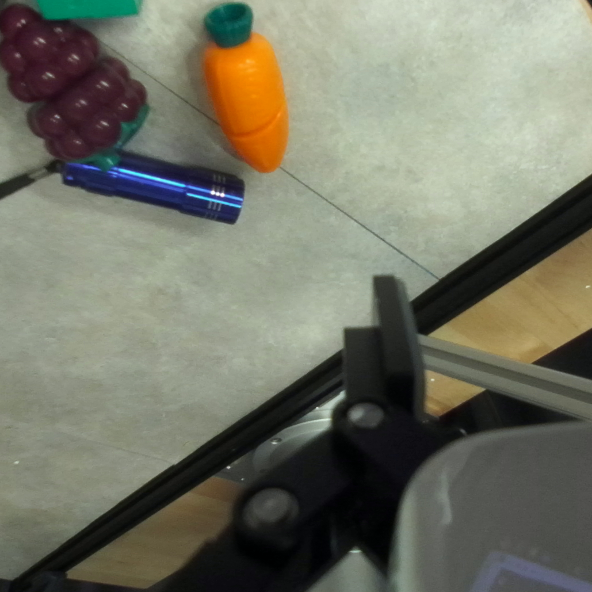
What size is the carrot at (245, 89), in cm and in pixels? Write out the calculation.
True size ≈ 7.8 cm
Edges: (224, 4), (267, 172)
Size in pixels = √((267 - 224)² + (172 - 4)²) = 173 px
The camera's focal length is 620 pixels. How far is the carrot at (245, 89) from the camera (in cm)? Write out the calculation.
Distance from the camera = focal length · true size / size in pixels = 620 · 7.8 / 173 = 28.0 cm
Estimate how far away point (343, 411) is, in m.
0.107
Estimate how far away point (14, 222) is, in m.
0.340
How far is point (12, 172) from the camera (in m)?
0.317
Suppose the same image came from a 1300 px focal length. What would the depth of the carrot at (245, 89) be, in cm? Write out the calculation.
Distance from the camera = focal length · true size / size in pixels = 1300 · 7.8 / 173 = 58.6 cm
